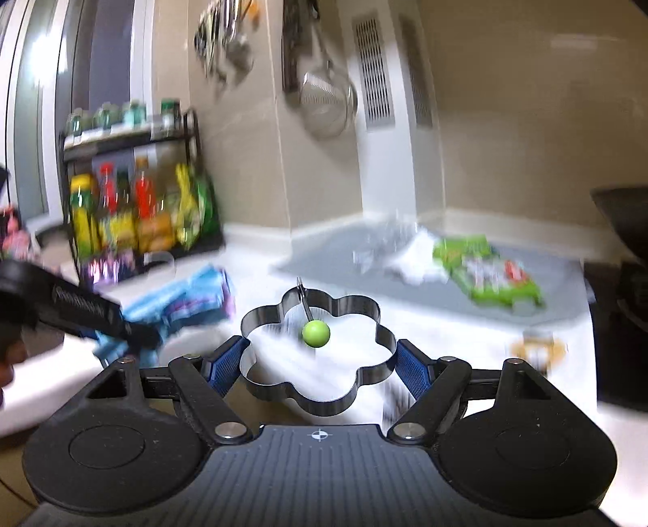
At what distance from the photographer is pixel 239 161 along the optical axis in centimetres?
67.6

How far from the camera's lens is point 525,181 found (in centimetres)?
55.0

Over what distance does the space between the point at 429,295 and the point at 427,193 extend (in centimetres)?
37.9

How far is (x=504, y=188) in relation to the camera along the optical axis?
590 mm

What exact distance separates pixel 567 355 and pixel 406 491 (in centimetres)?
23.9

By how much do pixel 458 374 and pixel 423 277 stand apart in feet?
1.108

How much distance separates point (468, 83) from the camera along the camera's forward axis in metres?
0.557

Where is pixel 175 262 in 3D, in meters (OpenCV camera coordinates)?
(-0.347, -0.028, 0.630)

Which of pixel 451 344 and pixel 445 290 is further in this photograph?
pixel 445 290

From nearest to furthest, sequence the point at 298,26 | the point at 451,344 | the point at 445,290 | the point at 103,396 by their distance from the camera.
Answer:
the point at 103,396 < the point at 451,344 < the point at 445,290 < the point at 298,26

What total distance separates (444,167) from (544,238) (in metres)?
0.296

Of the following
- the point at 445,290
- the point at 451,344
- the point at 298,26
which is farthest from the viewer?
the point at 298,26

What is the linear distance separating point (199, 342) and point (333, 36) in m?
0.716

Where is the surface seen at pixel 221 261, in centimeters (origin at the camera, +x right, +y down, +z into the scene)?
(-22.2, -2.7, 60.6)

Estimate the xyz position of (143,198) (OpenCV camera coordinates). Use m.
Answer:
(-0.414, -0.170, 0.574)

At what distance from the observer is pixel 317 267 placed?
50.4 centimetres

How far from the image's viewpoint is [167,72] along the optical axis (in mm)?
746

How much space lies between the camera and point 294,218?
2.047ft

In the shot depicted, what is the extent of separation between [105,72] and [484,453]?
1.216 meters

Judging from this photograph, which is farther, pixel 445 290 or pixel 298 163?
pixel 298 163

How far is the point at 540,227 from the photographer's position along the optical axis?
54.5cm

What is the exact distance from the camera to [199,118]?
30.08 inches

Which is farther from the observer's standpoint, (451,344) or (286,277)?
(286,277)
